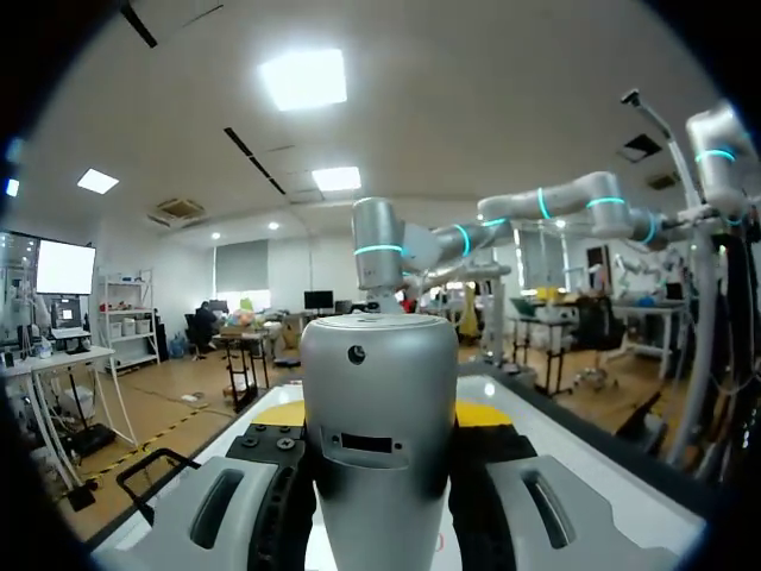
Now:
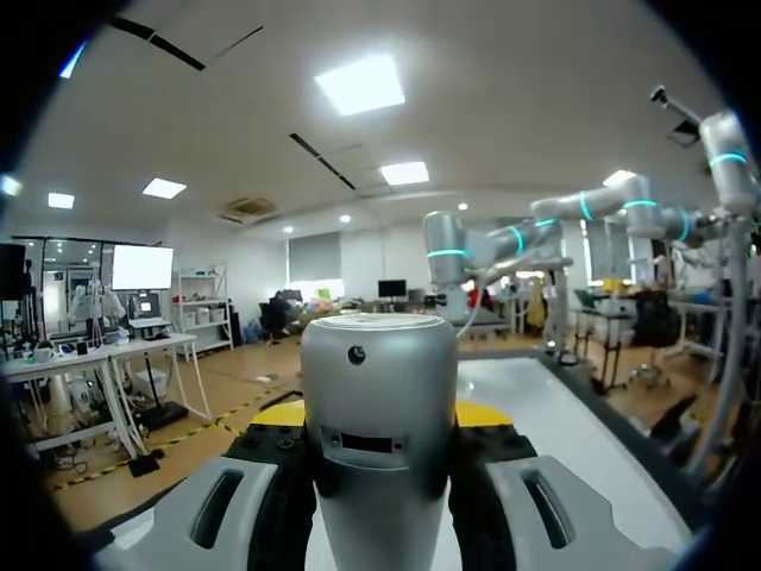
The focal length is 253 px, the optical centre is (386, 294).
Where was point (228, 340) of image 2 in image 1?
[155, 354]
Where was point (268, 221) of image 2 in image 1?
[196, 226]
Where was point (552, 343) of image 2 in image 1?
[490, 352]
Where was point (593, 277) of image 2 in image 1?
[527, 287]
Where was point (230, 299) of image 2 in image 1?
[155, 309]
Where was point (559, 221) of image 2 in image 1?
[510, 221]
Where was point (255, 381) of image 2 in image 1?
[181, 400]
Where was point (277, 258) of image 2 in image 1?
[204, 266]
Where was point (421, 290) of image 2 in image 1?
[348, 302]
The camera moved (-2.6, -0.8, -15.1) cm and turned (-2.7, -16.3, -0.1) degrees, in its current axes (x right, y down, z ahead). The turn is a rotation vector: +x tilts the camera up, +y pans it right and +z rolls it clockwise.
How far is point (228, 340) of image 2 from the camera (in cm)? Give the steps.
Same point in image 1: (155, 354)
Lens distortion: too large to triangulate
Depth by eye ~ 420.4 cm
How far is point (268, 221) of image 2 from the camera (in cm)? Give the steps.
Same point in image 1: (196, 226)
Lens distortion: too large to triangulate
Depth by eye ~ 456.3 cm
